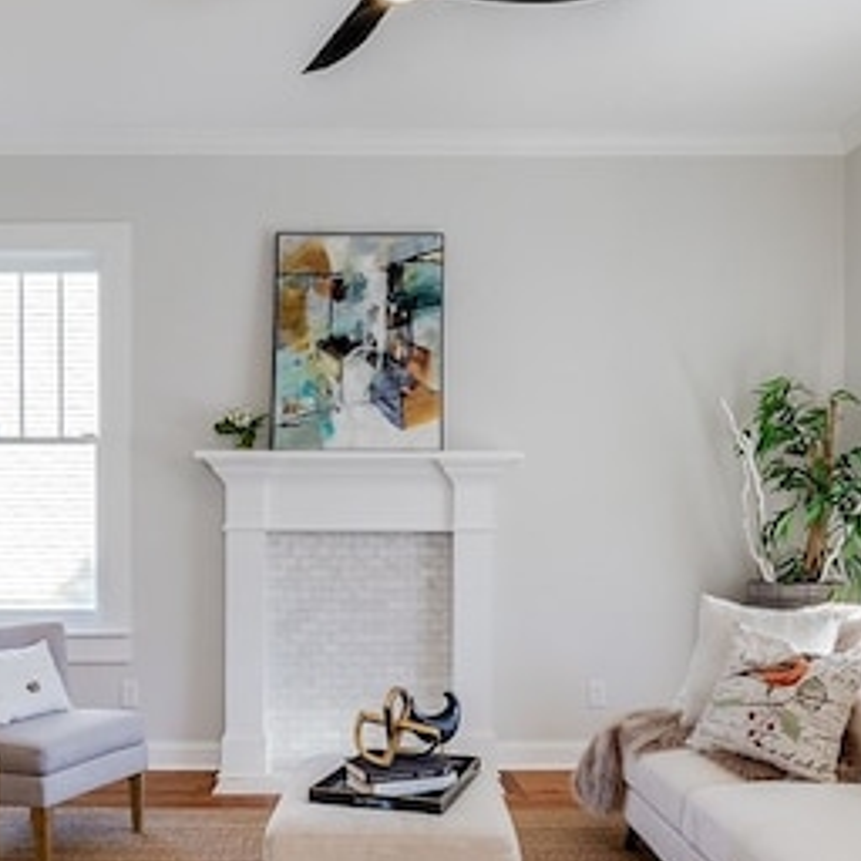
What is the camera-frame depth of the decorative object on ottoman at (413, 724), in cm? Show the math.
Opposite edges: (353, 724), (460, 724)
Actual size across the line of sight ≈ 29.7 cm
Size in the image = 460 - 353 = 107 px
Focal length ≈ 990 px
Distance = focal length × actual size / size in the image = 990 × 29.7 / 107 = 274.8 cm
